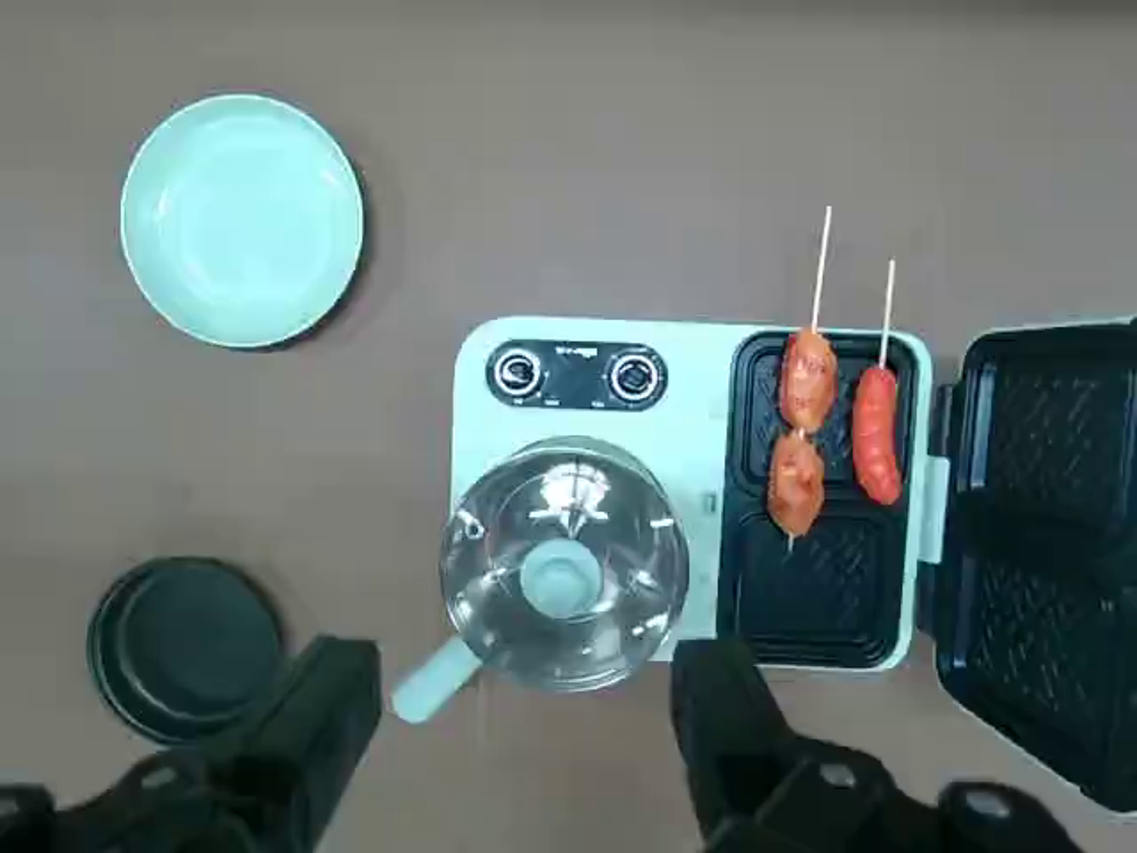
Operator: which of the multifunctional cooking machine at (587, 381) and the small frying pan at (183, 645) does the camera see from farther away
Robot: The small frying pan
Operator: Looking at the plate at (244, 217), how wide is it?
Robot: About 0.196 metres
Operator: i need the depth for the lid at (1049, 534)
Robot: About 0.404 metres
